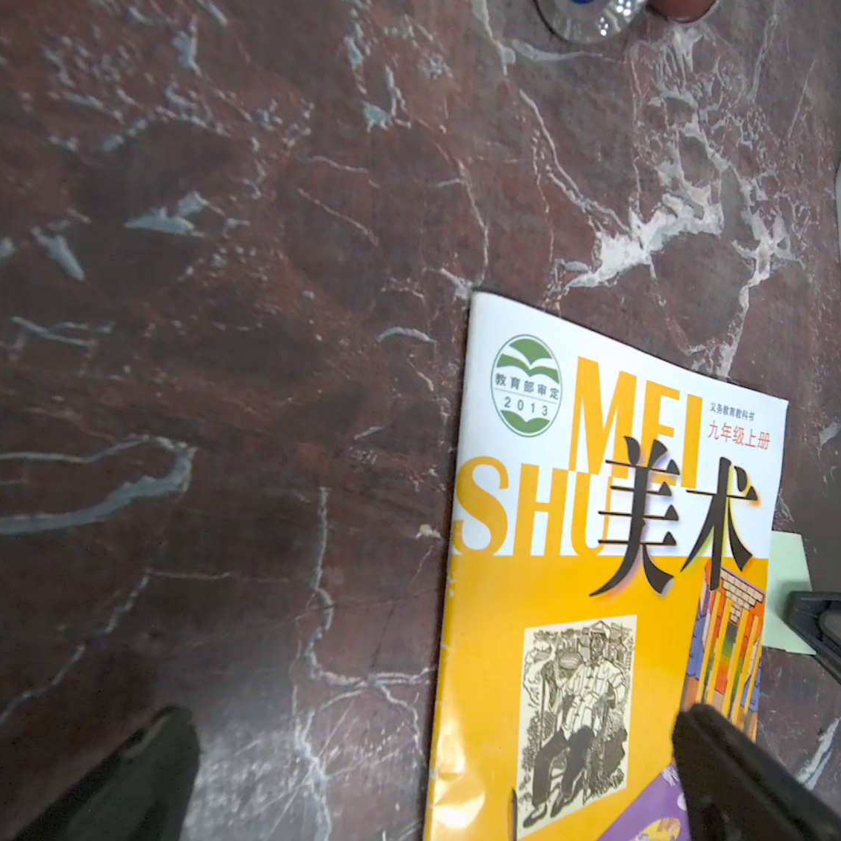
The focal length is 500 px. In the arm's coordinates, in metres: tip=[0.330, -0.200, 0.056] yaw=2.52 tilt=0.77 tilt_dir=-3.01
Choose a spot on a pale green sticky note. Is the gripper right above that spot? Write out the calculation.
Pale green sticky note: pixel (788, 576)
Going straight down, the gripper lands at: (345, 656)
Offset right in the image ≈ 0.251 m
Offset up in the image ≈ -0.012 m (measured in the arm's xy plane; from this camera angle, the point appears above the landing spot)
Image right, in the arm's axes = (cos(yaw), sin(yaw)) = (cos(2.52), sin(2.52)) = (-0.813, 0.582)
Image up, in the arm's axes = (-sin(yaw), cos(yaw)) = (-0.582, -0.813)
Move = offset right · image right + offset up · image up = 0.251 · (-0.813, 0.582) + (-0.012) · (-0.582, -0.813) = (-0.197, 0.156) m
New position = tip + move = (0.330, -0.200) + (-0.197, 0.156) = (0.133, -0.044) m
Length of the move = √((-0.197)² + 0.156²) = 0.251 m
Lined up (within 0.02 m)? 0.251 ≥ 0.02, so no
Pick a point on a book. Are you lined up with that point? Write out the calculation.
Book: pixel (616, 455)
Going straight down, the gripper lands at: (345, 656)
Offset right in the image ≈ 0.105 m
Offset up in the image ≈ 0.049 m
Image right, in the arm's axes = (cos(yaw), sin(yaw)) = (cos(2.52), sin(2.52)) = (-0.813, 0.582)
Image up, in the arm's axes = (-sin(yaw), cos(yaw)) = (-0.582, -0.813)
Move = offset right · image right + offset up · image up = 0.105 · (-0.813, 0.582) + 0.049 · (-0.582, -0.813) = (-0.114, 0.021) m
New position = tip + move = (0.330, -0.200) + (-0.114, 0.021) = (0.216, -0.179) m
Length of the move = √((-0.114)² + 0.021²) = 0.116 m
Lined up (within 0.02 m)? 0.116 ≥ 0.02, so no
